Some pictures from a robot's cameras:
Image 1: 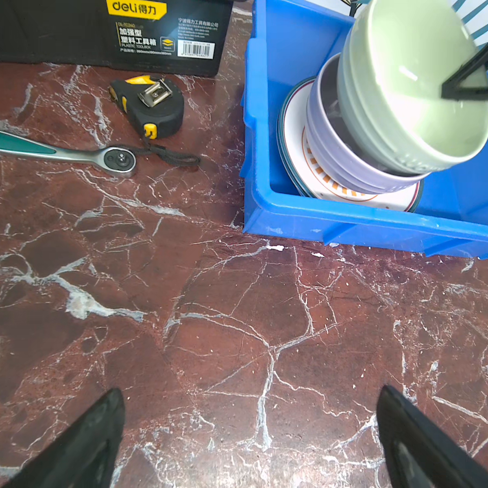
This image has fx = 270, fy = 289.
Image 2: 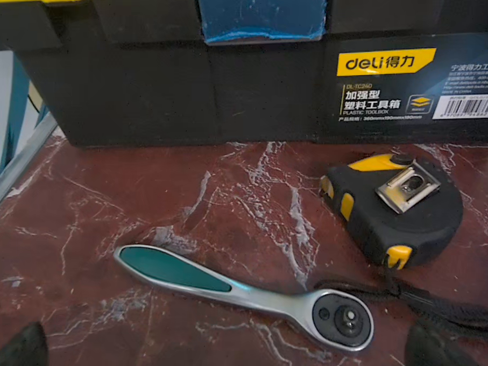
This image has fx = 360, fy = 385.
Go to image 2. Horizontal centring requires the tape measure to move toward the left.
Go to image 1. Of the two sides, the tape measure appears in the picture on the left.
